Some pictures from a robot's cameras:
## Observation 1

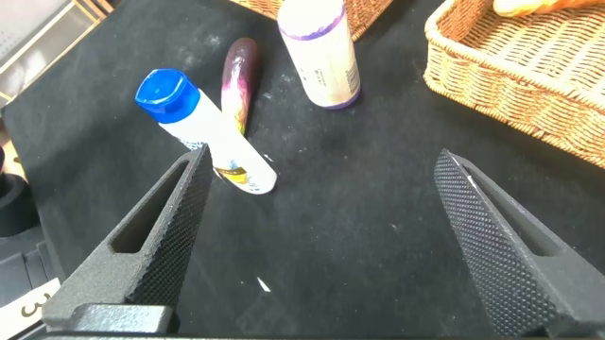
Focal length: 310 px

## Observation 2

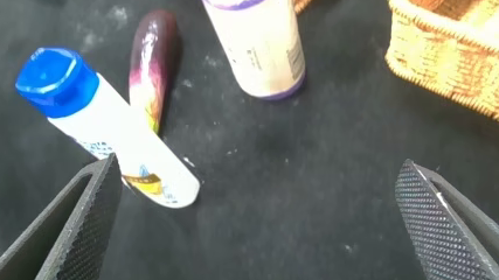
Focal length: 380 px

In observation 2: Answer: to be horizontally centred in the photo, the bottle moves right.
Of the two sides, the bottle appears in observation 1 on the left.
